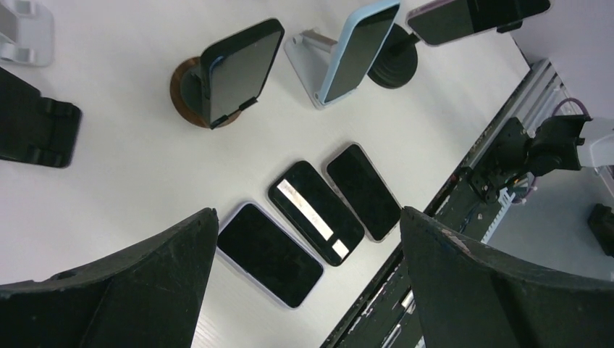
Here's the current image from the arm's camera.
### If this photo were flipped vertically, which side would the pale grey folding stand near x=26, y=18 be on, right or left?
Left.

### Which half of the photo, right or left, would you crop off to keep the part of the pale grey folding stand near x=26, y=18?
Right.

